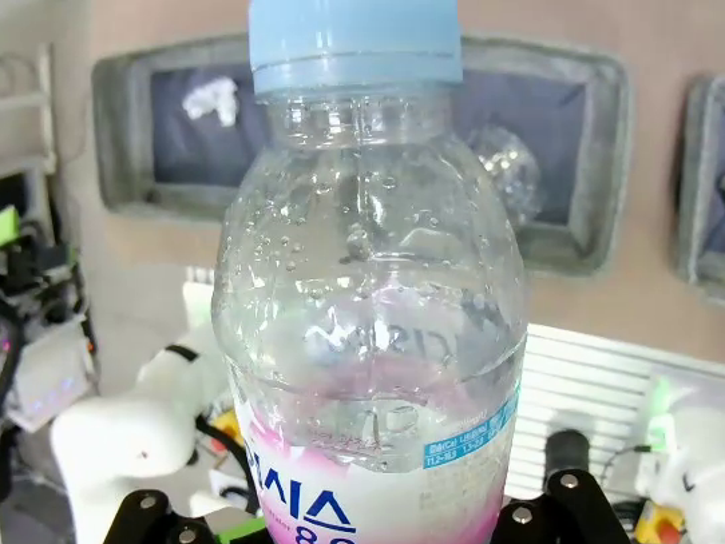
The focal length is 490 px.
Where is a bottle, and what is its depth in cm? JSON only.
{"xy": [369, 297], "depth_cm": 7.4}
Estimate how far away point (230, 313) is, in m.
0.08
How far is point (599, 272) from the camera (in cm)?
42.5
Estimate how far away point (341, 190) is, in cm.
7.6
